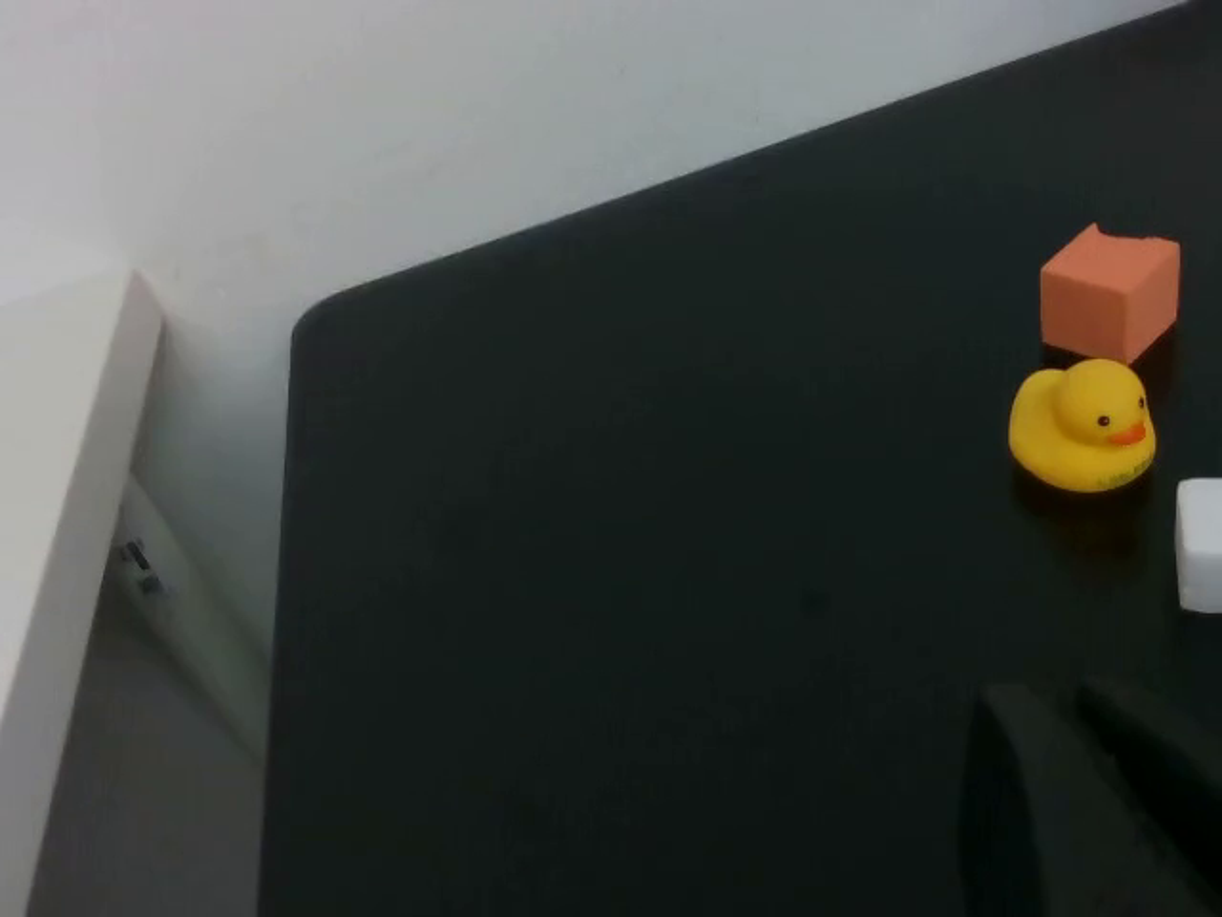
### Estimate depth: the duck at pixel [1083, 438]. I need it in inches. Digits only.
16.8

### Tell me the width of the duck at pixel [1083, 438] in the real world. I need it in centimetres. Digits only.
5.1

